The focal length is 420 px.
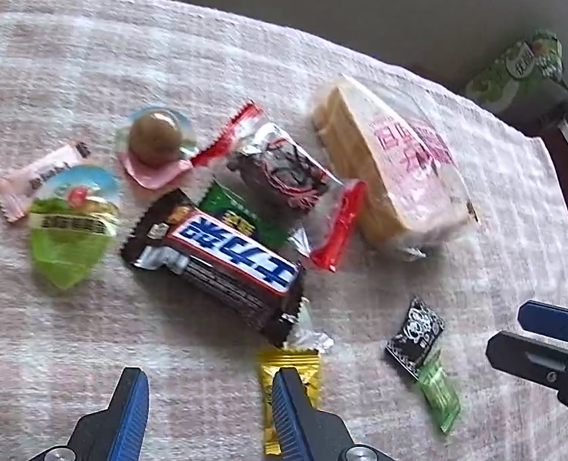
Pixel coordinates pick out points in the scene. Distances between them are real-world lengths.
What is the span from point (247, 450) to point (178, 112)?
0.165 meters

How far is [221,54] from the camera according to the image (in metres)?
0.249

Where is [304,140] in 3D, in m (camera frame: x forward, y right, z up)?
(0.250, 0.013, 0.055)

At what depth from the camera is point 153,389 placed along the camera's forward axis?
0.151 metres

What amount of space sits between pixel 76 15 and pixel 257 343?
22.1cm

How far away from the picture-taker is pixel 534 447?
0.834 ft

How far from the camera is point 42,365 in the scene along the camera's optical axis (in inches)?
5.24

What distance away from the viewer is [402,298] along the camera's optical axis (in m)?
0.239

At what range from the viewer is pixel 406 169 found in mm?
223

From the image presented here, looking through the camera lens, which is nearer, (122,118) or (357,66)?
(122,118)

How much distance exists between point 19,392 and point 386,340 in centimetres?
18.5

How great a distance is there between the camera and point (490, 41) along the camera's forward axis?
0.811 metres

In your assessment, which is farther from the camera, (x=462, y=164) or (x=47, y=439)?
(x=462, y=164)

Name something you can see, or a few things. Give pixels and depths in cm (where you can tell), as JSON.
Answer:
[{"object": "yellow candy", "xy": [271, 395]}, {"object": "green packet", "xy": [239, 216], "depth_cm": 19.7}]

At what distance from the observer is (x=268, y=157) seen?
196 millimetres

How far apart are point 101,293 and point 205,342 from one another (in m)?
0.049

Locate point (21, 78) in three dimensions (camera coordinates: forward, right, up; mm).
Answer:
(176, -133, 85)

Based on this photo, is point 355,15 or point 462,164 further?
point 355,15
